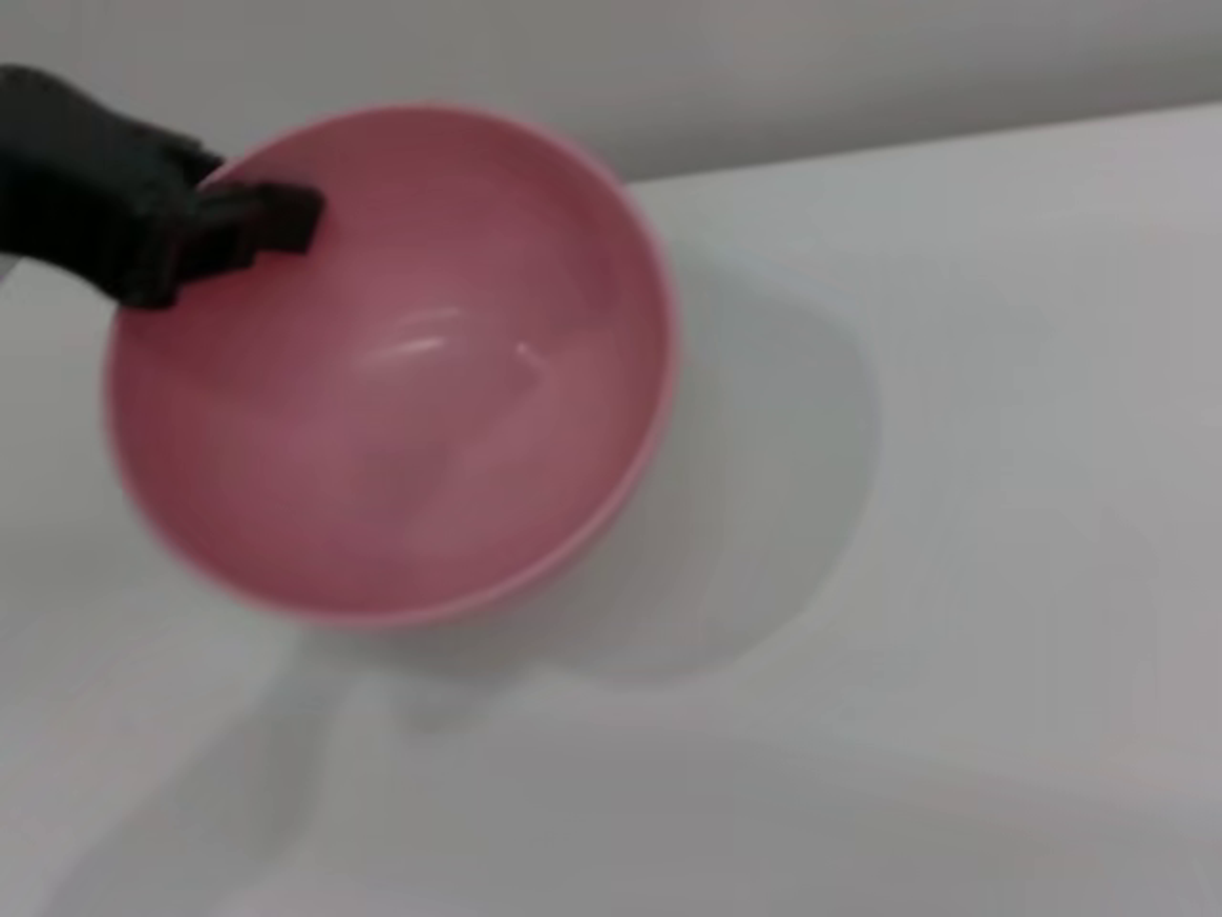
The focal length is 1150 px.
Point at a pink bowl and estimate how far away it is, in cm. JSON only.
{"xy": [379, 428], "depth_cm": 41.1}
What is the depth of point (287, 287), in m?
0.394
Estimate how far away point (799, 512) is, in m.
0.388
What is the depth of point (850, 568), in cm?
36.8
